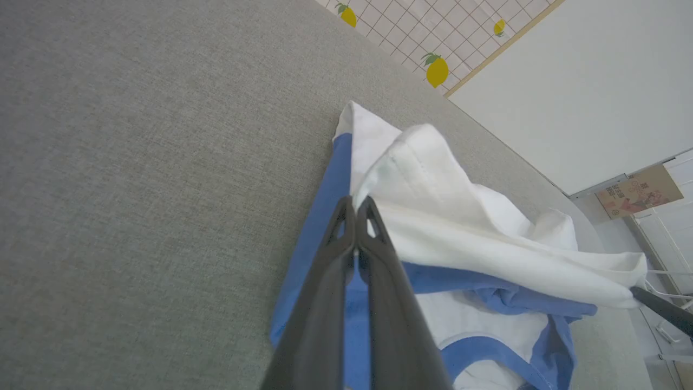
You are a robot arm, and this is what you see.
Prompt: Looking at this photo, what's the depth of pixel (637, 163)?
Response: Pixel (637, 163) sits 50.5 in from the camera.

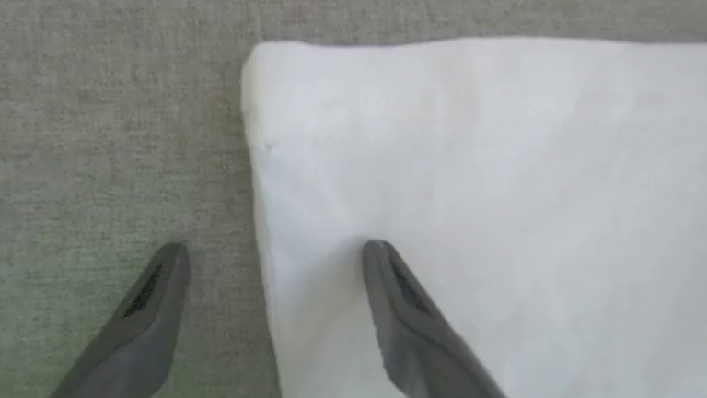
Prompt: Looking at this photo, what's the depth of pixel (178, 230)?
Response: Pixel (178, 230) sits 4.5 in from the camera.

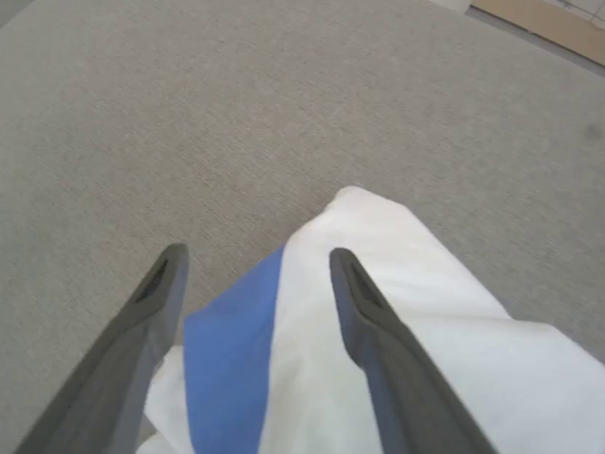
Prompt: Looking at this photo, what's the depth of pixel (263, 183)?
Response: Pixel (263, 183) sits 9.3 in from the camera.

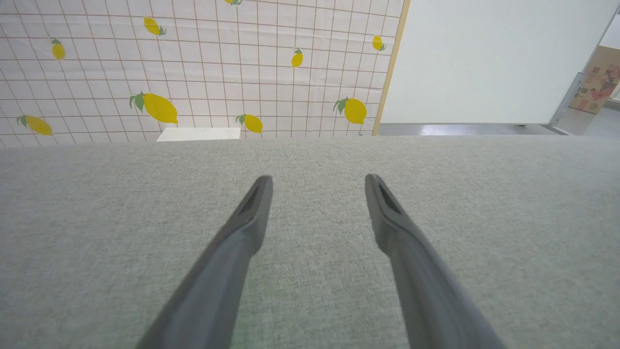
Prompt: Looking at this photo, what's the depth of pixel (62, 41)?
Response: Pixel (62, 41) sits 21.5 in from the camera.

